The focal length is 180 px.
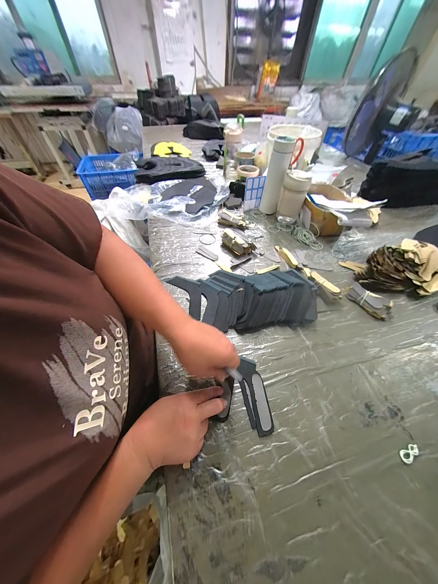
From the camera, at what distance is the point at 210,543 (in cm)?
22.2

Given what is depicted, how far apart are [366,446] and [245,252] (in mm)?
476

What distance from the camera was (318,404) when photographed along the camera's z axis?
0.317 metres

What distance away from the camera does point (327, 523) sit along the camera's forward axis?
0.232 m

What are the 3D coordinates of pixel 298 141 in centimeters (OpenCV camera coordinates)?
(28.2, -53.5, 65.6)

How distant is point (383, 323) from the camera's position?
421 millimetres

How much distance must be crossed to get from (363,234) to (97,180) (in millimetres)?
1738

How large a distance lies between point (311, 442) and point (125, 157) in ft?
6.689

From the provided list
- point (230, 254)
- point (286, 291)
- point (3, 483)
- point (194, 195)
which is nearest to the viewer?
point (3, 483)

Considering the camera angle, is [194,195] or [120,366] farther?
[194,195]

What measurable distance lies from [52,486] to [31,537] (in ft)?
0.108

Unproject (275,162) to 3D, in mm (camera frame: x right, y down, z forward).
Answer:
(180, -409, 585)

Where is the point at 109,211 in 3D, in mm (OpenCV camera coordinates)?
(-426, -314, 717)

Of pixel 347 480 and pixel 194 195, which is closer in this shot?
pixel 347 480

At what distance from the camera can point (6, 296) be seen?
0.484ft

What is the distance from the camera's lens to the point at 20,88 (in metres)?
1.618

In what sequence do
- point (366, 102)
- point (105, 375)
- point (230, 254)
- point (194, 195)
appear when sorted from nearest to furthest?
point (105, 375) < point (230, 254) < point (194, 195) < point (366, 102)

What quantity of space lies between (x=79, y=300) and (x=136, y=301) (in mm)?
70

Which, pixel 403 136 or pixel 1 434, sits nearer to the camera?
pixel 1 434

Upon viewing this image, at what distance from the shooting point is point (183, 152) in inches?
44.08

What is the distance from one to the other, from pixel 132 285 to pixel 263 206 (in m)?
0.646

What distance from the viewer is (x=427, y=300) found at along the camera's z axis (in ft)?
1.509

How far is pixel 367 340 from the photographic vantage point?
0.394 meters
